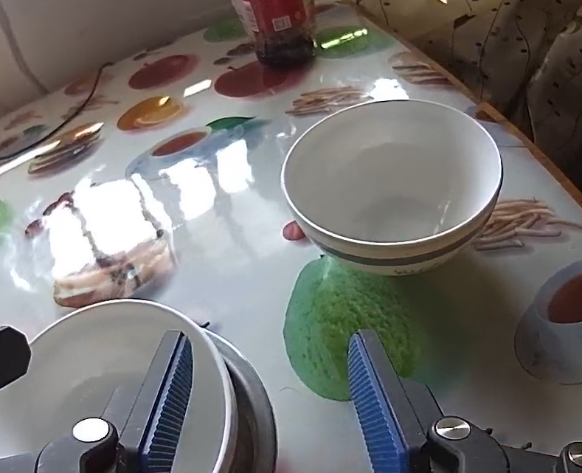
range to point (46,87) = 0.617 m
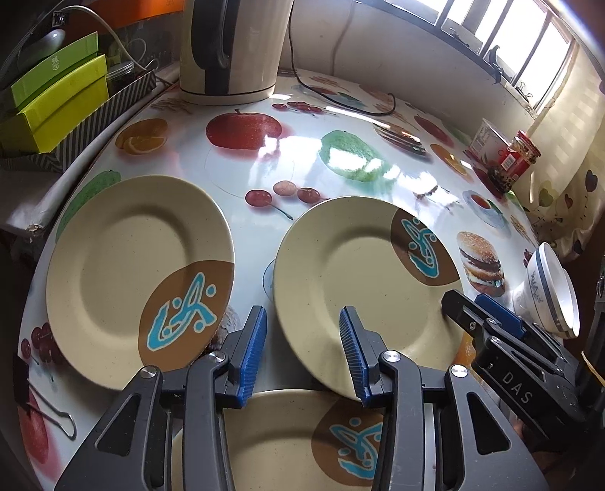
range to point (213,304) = 0.114 m
